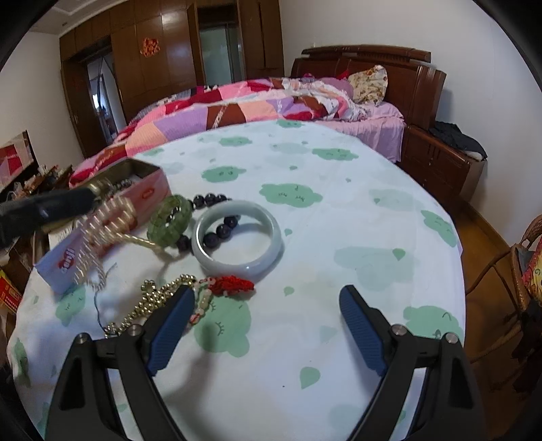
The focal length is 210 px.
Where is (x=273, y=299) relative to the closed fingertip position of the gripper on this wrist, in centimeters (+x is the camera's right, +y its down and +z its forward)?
(0.5, 1.0, 0.7)

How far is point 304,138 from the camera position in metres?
0.332

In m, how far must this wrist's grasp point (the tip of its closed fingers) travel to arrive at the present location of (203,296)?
0.047

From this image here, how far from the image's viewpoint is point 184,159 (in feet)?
1.097

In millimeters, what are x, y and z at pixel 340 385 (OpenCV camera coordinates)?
(41, 84, 84)

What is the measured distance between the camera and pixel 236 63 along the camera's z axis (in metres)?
2.620

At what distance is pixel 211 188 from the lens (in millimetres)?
252

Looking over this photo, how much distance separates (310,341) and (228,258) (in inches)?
3.66

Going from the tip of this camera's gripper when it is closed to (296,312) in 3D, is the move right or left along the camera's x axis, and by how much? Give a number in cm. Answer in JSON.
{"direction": "right", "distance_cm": 2.0}

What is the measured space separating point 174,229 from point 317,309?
5.14 inches

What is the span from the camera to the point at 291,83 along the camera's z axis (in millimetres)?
1277

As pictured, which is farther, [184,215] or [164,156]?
[164,156]

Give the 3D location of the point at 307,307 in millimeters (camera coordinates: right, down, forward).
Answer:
(28, 50, 128)

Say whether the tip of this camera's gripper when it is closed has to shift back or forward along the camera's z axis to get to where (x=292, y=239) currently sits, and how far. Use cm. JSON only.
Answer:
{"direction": "forward", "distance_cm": 4.6}

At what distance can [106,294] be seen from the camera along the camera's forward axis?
0.469 feet

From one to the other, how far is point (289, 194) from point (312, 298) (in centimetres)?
12.6

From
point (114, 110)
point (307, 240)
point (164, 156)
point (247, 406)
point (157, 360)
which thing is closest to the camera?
point (157, 360)

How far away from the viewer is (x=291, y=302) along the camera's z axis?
0.435 feet

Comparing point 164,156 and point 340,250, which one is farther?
point 164,156

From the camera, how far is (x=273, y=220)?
17.1cm

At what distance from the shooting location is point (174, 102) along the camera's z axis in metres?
0.945

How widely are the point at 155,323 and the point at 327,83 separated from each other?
1580 millimetres

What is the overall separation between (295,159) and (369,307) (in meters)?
0.241

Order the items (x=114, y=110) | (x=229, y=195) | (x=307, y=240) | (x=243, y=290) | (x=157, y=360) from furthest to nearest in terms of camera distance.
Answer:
(x=114, y=110) → (x=229, y=195) → (x=307, y=240) → (x=243, y=290) → (x=157, y=360)

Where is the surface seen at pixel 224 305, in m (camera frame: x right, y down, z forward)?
(-0.028, 0.052, 0.136)

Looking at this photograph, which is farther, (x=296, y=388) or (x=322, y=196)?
(x=322, y=196)

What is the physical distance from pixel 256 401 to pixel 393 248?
149 mm
